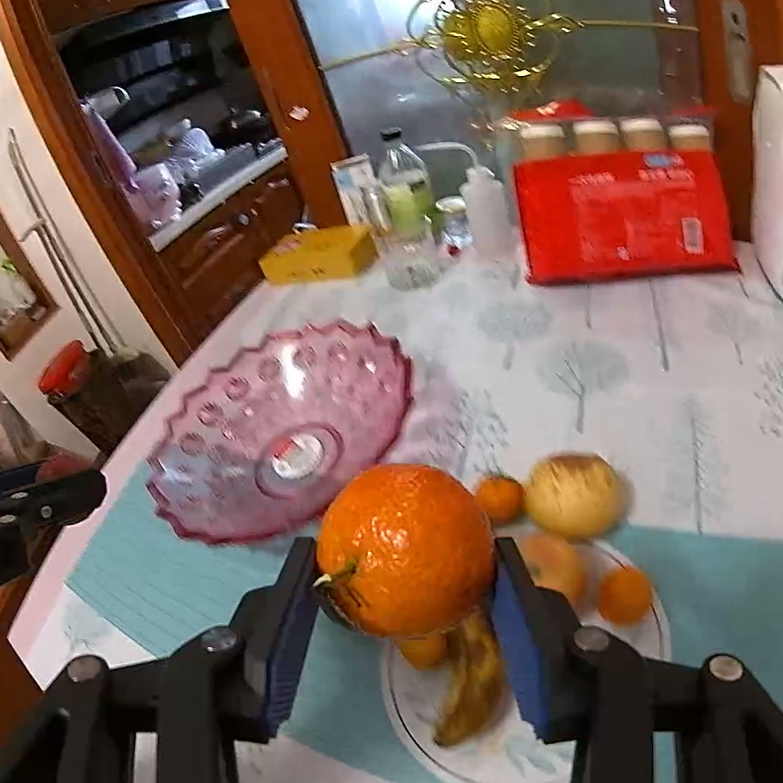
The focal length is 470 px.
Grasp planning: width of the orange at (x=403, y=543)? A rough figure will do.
About 0.04 metres.
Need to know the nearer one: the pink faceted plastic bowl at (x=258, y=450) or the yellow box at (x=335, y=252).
The pink faceted plastic bowl.
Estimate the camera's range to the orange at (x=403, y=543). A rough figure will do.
About 0.09 metres.
